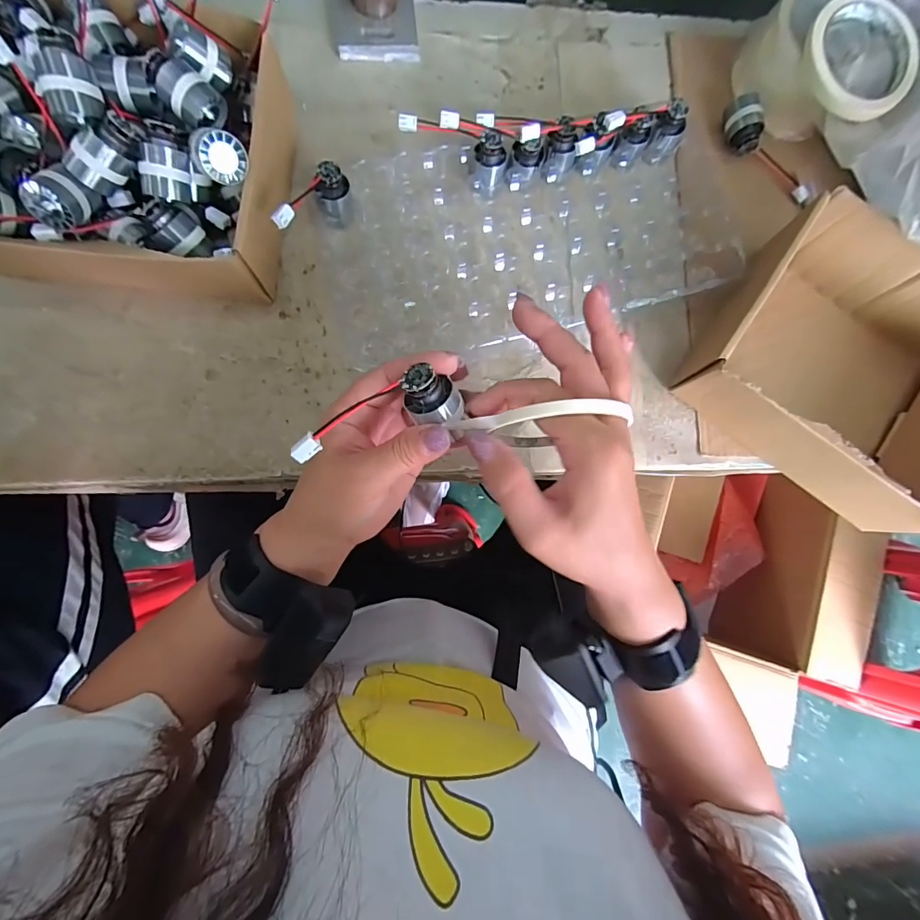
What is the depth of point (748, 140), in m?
0.38
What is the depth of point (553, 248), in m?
0.35
